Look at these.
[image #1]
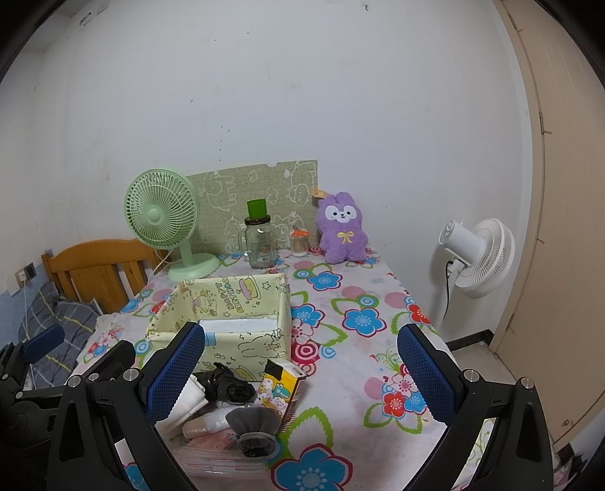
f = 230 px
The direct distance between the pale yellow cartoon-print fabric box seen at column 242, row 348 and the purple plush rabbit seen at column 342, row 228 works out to 45.4 cm.
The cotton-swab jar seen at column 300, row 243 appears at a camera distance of 68.4 cm.
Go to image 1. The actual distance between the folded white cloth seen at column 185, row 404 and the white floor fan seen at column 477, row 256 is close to 82.8 cm.
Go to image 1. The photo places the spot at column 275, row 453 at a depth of 19.1 cm.
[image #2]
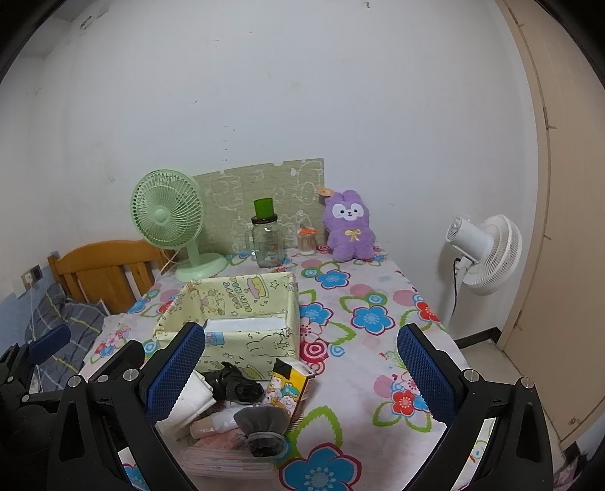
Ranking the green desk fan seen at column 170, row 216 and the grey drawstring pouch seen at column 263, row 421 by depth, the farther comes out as the green desk fan.
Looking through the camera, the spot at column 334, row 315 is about 42.5 cm away.
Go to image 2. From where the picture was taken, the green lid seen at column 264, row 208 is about 59.5 cm away.
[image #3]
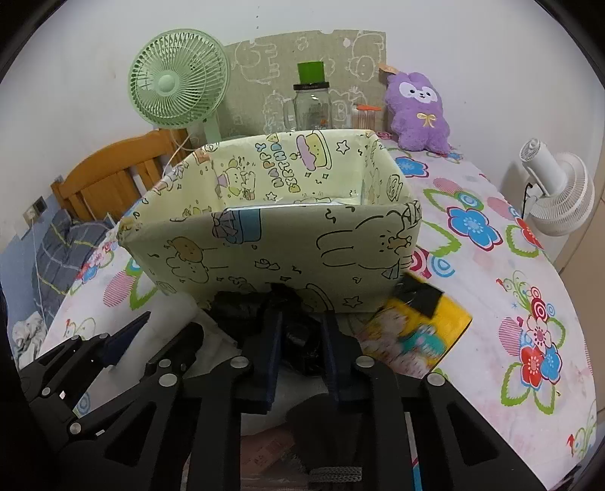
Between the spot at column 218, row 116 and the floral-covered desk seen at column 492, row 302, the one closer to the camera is the floral-covered desk seen at column 492, row 302.
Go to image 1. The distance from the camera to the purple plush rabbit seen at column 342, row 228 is 63.0 cm.
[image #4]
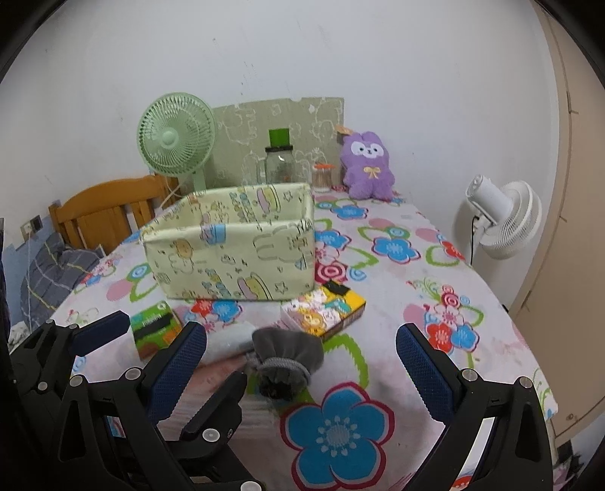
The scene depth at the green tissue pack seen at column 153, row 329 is 19.9 cm.
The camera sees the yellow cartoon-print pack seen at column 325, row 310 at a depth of 21.5 cm.
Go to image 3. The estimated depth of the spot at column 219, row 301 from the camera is 15.0 cm.
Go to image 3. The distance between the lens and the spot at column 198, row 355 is 12.4 cm.
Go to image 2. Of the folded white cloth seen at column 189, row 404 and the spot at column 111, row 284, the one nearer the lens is the folded white cloth seen at column 189, row 404.
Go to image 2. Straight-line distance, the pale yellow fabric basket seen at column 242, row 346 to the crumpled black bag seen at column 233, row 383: 4.9 cm.
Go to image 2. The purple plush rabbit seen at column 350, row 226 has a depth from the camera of 62.3 cm.
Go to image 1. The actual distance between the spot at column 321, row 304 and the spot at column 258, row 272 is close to 23.8 cm.
